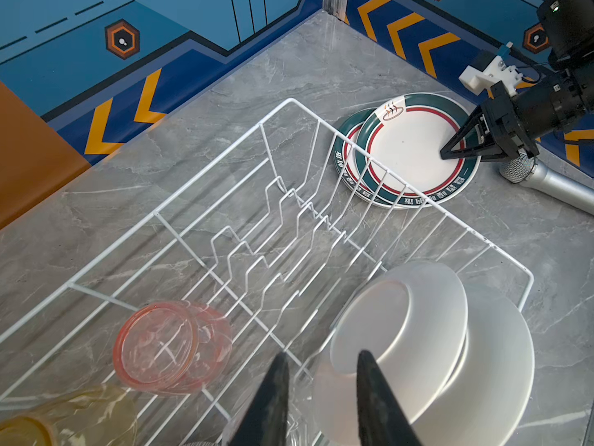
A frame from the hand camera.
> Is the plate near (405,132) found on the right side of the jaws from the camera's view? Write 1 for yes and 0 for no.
1
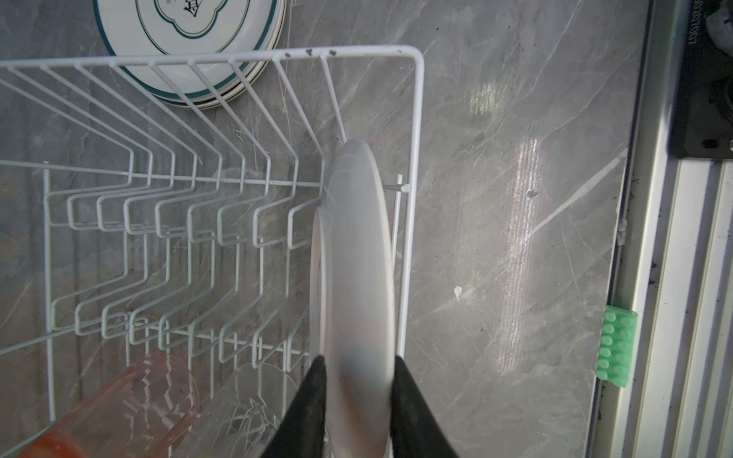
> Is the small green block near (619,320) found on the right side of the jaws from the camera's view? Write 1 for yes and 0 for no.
1
